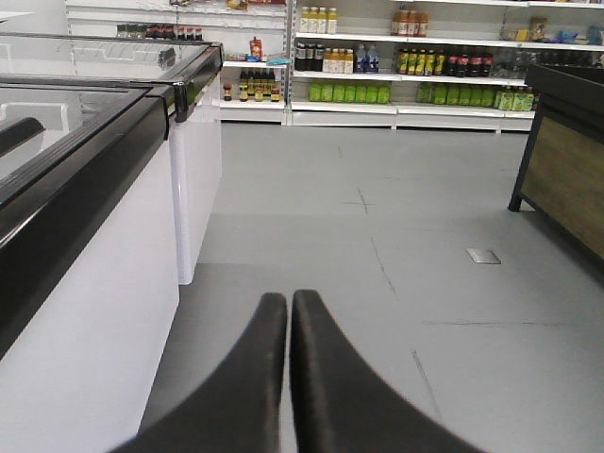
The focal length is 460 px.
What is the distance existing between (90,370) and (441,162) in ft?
9.78

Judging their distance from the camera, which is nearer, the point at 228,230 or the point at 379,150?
the point at 228,230

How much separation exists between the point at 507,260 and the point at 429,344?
74.3cm

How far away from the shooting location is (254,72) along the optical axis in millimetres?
4003

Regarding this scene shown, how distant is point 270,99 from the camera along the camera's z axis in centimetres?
393.5

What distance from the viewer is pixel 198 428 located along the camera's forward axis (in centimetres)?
6.3

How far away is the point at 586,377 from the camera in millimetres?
1424

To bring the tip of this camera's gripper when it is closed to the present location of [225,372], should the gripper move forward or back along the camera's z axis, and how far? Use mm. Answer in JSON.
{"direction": "back", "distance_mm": 40}

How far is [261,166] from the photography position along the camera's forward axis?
2.99 metres

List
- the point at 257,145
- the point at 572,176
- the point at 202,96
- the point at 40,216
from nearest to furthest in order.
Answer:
the point at 40,216 < the point at 202,96 < the point at 572,176 < the point at 257,145

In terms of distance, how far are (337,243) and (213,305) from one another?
682 millimetres

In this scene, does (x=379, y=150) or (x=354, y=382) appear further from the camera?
(x=379, y=150)

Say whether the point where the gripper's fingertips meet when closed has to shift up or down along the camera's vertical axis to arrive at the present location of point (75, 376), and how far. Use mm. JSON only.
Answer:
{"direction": "down", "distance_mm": 158}

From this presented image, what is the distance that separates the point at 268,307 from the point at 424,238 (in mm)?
2178

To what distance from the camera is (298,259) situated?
1960 millimetres

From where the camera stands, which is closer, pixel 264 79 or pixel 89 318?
pixel 89 318

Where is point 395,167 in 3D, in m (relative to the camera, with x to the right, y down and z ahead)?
(0.698, -0.257, 3.085)

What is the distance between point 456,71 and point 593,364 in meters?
2.96

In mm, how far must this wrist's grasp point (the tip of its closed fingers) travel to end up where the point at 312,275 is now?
1749

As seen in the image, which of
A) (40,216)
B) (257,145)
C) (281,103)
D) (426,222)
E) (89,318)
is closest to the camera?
(40,216)

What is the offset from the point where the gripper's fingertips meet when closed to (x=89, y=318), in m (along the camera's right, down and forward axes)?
(-0.237, 0.102, 0.435)

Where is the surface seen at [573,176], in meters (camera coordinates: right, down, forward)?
(1.219, -0.131, 2.026)

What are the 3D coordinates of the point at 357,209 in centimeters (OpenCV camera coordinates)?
(35.2, 1.4, 244.7)

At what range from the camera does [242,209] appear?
7.826 feet

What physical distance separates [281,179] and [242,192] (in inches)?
12.18

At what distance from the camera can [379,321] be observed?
63.53 inches

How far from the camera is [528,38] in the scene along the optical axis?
3.91 m
